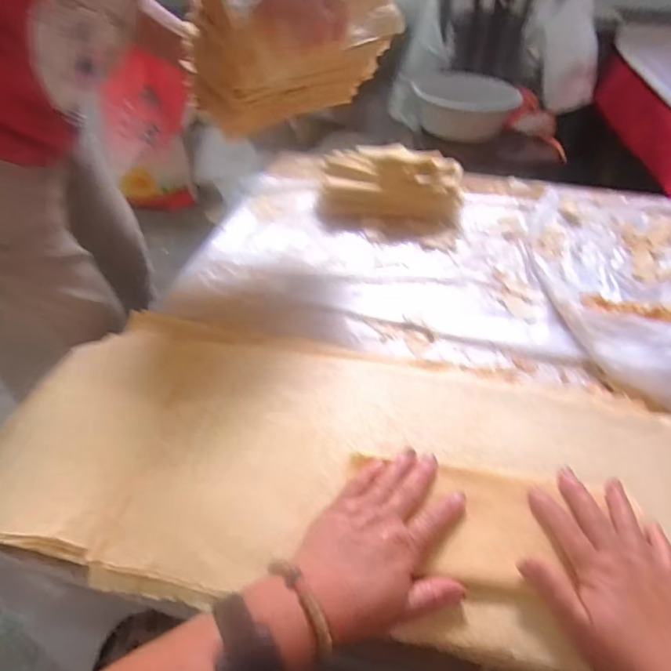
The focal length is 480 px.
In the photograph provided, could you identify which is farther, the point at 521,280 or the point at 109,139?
the point at 109,139

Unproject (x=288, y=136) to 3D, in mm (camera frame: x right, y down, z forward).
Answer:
(-207, -870, 2073)

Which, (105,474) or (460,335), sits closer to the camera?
(105,474)

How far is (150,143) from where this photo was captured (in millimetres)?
1765

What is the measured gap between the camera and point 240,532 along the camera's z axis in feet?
1.38

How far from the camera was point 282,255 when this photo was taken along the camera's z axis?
83.5 centimetres

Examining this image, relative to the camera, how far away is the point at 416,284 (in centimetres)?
78.5

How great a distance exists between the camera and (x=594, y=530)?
0.41 metres

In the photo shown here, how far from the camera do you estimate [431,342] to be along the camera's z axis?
0.69 m

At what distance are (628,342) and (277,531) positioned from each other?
0.51 m

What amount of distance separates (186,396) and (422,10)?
154.2cm

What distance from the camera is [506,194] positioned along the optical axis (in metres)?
1.03

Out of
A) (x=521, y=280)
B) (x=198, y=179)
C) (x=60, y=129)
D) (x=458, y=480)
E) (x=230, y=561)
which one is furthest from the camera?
(x=198, y=179)

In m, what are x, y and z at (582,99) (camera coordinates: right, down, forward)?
(0.796, -0.761, 1.535)

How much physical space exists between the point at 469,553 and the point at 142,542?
0.29 metres

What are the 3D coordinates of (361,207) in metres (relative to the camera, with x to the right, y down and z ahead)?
(0.052, -0.252, 0.935)

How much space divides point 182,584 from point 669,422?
0.54 m

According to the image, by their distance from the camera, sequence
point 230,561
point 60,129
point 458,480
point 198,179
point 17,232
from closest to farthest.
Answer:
1. point 230,561
2. point 458,480
3. point 17,232
4. point 60,129
5. point 198,179

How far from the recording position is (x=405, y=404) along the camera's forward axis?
51.7 centimetres

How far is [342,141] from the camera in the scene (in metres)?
2.19

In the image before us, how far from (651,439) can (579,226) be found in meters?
0.56

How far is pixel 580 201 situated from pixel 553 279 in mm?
297

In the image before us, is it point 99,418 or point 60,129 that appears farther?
point 60,129
